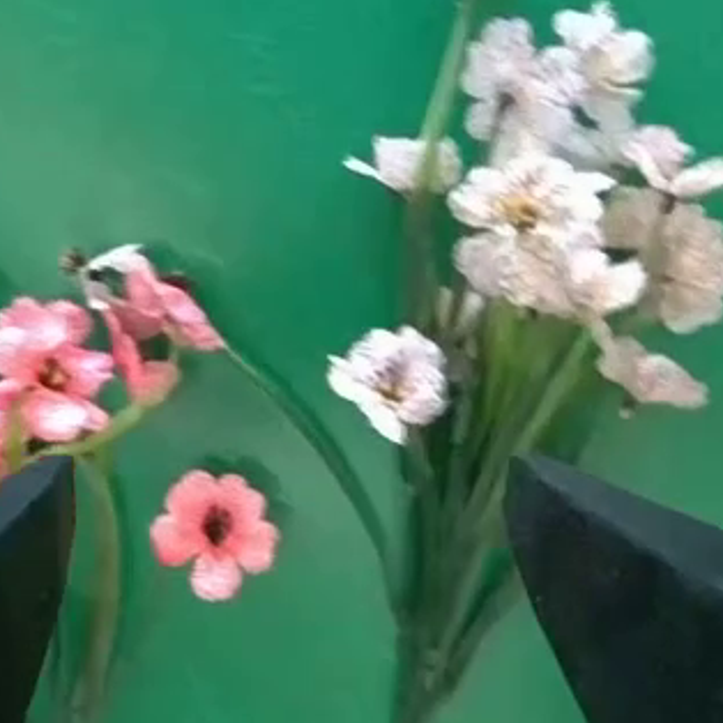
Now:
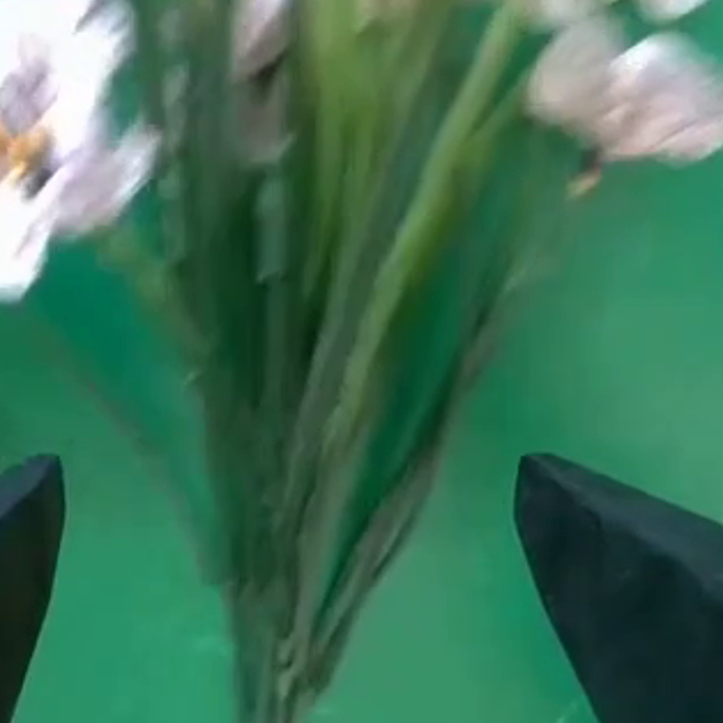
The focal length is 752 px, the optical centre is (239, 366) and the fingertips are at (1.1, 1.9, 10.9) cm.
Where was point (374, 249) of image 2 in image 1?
[511, 433]
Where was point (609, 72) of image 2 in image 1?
[636, 364]
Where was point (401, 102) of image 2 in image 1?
[534, 370]
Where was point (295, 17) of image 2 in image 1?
[481, 316]
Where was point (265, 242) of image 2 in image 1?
[456, 422]
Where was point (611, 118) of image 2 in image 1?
[640, 384]
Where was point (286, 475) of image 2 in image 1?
[453, 547]
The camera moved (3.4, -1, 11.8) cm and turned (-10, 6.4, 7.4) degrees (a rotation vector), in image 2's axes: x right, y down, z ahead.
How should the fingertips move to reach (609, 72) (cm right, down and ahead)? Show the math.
In image 1: (636, 364)
Lens distortion: small
With the camera's turn undone = (636, 364) rotated by (10, -6.4, -7.4) degrees = (530, 190)
Shift in y = 190 - 72 = 118 px
Pixels from centre = 190 - 366 = -176 px
Depth = (focal length * move down - pixels from centre * move ahead) / shift = (752 * (-1) - (-176) * 11.8) / 118 = (-752 - (-2076.8)) / 118 = 1324.8 / 118 = 11.2 cm
Right of the camera = (x - centre x) * depth / focal length = (609 - 239) * 11.2 / 752 = 5.5 cm
Down from the camera = (y - centre y) * depth / focal length = (72 - 366) * 11.2 / 752 = -4.4 cm
Offset = (right, down, depth) - fingertips = (5.5, -4.4, 11.2) - (1.1, 1.9, 10.9) = (4.4, -6.3, 0.3) cm
Between the fingers? no
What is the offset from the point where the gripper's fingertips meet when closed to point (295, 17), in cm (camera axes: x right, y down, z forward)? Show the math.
In image 1: (481, 316)
Lens distortion: small
With the camera's turn undone = (481, 316) rotated by (10, -6.4, -7.4) degrees = (380, 159)
Shift in y = 159 - 17 = 142 px
Pixels from centre = 159 - 366 = -207 px
Depth = (focal length * move down - pixels from centre * move ahead) / shift = (752 * (-1) - (-207) * 11.8) / 142 = (-752 - (-2442.6)) / 142 = 1690.6 / 142 = 11.9 cm
Right of the camera = (x - centre x) * depth / focal length = (295 - 239) * 11.9 / 752 = 0.9 cm
Down from the camera = (y - centre y) * depth / focal length = (17 - 366) * 11.9 / 752 = -5.5 cm
Offset = (right, down, depth) - fingertips = (0.9, -5.5, 11.9) - (1.1, 1.9, 10.9) = (-0.2, -7.4, 1.0) cm
Between the fingers? no
